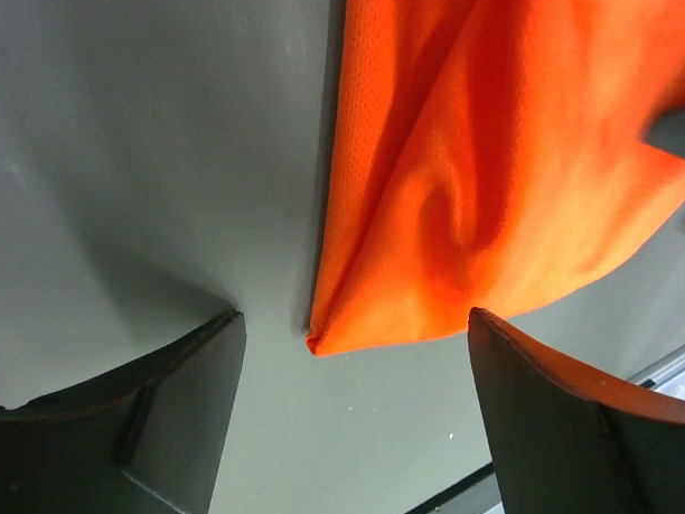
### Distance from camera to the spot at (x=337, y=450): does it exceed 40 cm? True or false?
False

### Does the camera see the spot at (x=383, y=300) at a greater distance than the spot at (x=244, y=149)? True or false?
True

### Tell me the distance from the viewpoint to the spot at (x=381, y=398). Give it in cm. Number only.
23.9

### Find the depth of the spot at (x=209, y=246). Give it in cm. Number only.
13.0

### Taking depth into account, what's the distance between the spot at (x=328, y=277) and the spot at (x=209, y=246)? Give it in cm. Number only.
4.2

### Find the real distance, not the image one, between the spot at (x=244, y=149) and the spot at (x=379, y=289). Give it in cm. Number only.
6.8

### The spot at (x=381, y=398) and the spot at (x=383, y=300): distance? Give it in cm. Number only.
10.0

